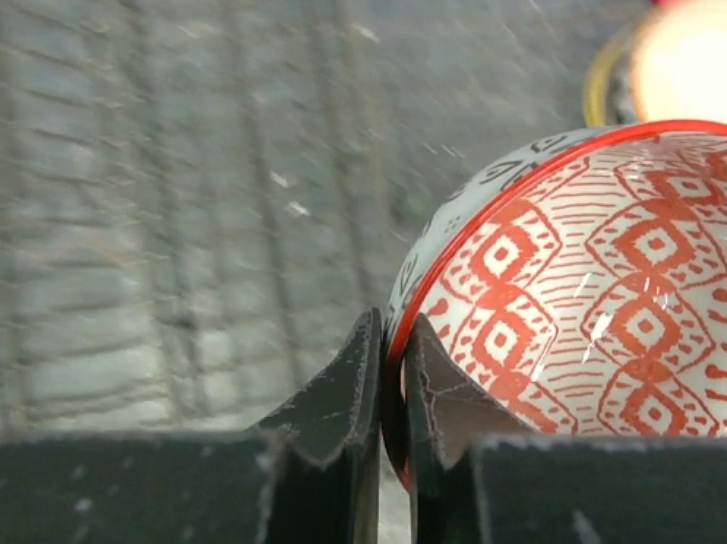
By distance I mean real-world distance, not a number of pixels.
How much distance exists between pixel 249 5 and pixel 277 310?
0.228 metres

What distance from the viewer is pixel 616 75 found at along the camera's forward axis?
13.29 inches

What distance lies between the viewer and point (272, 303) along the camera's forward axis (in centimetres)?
41.2

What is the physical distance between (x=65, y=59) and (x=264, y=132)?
0.154 meters

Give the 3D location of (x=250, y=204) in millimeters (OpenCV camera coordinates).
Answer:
(-80, -49, 417)

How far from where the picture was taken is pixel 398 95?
0.421 metres

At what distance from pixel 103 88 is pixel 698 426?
42.7cm

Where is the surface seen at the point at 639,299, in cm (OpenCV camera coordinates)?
(8.9, 0.9, 17.7)

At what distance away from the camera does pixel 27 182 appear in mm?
420

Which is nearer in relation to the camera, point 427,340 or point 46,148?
point 427,340

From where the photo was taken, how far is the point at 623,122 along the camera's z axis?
33.4 centimetres

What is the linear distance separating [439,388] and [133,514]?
66 mm

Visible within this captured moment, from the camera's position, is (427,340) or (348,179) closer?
(427,340)

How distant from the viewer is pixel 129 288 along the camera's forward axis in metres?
0.414

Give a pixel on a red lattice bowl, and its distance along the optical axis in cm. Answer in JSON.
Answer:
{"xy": [622, 296], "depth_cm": 17.7}

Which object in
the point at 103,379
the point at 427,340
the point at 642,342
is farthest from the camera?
the point at 103,379

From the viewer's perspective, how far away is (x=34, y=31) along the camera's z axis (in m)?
0.427

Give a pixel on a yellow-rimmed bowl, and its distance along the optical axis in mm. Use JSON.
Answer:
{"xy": [724, 62], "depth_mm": 310}

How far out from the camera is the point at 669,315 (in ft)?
0.578
